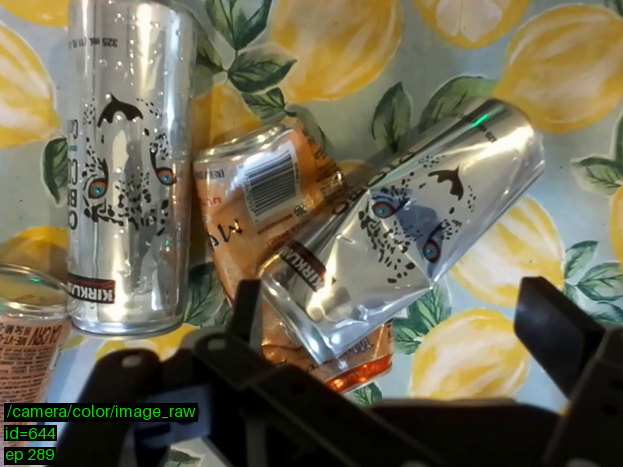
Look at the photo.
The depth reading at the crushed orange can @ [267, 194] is 9.2 in.
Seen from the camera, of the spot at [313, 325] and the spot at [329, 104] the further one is the spot at [329, 104].
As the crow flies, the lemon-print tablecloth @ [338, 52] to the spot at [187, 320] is 6.9 in.
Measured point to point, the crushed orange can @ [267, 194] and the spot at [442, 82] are 4.9 in apart.
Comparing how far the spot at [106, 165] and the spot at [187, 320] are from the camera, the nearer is the spot at [106, 165].
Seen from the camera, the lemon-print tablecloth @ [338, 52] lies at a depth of 10.5 in.
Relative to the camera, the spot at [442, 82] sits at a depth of 10.8 in.
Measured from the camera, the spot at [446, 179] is 8.5 in away.
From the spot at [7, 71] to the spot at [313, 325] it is 8.1 in.
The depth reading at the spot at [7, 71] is 9.7 in.
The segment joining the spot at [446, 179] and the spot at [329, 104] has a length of 3.5 in.
